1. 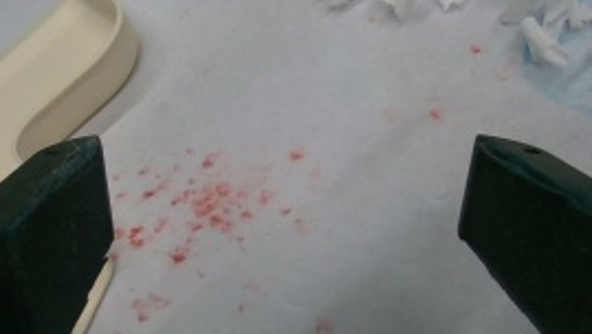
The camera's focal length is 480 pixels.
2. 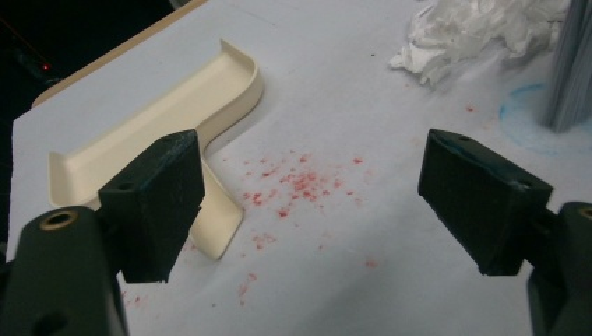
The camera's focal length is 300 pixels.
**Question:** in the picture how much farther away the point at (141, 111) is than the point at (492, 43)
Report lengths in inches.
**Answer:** I'd say 3.1 inches.

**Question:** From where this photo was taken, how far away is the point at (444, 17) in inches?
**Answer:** Maybe 8.8 inches.

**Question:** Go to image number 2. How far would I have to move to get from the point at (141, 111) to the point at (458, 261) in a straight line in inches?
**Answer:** Looks like 10.4 inches.

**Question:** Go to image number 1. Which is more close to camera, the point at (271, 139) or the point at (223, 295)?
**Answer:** It's the point at (223, 295).

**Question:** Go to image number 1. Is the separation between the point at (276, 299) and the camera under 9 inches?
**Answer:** yes

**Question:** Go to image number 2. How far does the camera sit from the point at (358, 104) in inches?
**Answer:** About 7.8 inches from the camera.

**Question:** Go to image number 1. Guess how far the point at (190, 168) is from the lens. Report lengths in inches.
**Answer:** Looks like 6.7 inches.

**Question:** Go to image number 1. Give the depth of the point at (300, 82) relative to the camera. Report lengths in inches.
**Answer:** About 7.1 inches.

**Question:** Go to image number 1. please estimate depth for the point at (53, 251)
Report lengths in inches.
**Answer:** 3.0 inches or so.

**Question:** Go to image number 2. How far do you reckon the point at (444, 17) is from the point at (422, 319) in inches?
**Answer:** Roughly 8.2 inches.

